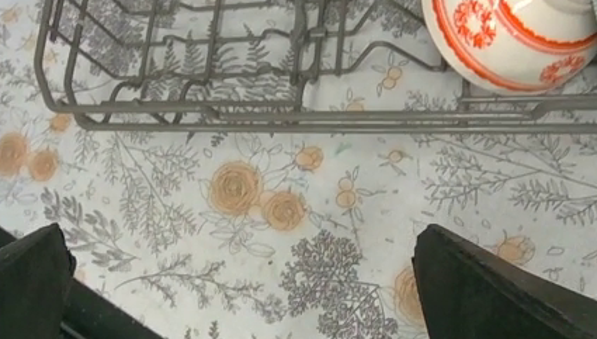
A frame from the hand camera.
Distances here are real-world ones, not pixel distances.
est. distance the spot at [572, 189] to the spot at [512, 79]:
7.6 cm
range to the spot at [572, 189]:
36.4 cm
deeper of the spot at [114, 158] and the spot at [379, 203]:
The spot at [114, 158]
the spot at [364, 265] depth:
38.6 cm
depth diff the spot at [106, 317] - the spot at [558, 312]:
33.8 cm
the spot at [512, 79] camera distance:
34.2 cm
